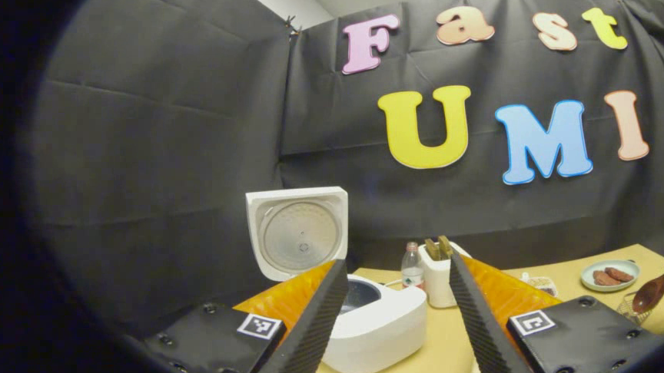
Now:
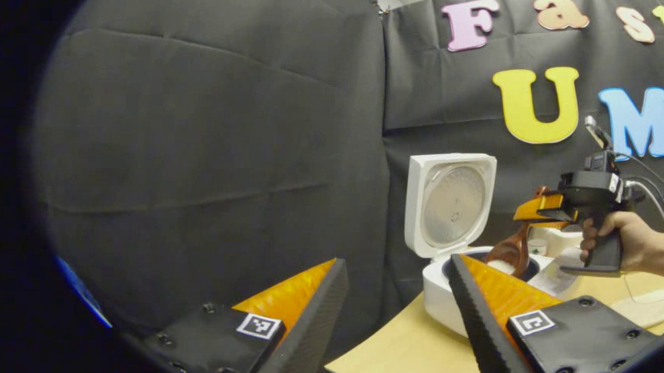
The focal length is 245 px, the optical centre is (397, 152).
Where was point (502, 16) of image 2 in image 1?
[401, 33]
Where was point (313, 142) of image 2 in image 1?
[204, 171]
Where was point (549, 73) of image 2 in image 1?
[437, 93]
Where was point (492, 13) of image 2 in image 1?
[391, 31]
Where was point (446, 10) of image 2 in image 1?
[347, 30]
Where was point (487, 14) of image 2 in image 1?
[386, 33]
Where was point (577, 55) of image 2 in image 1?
[475, 71]
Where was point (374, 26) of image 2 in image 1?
[280, 50]
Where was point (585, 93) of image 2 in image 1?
[481, 112]
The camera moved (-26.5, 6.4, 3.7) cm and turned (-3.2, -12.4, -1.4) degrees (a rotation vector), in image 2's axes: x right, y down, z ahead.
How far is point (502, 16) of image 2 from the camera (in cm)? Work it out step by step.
Same point in image 1: (401, 33)
Lens distortion: too large to triangulate
Estimated depth: about 95.8 cm
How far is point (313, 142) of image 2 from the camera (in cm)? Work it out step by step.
Same point in image 1: (204, 171)
Lens distortion: too large to triangulate
Estimated depth: about 82.2 cm
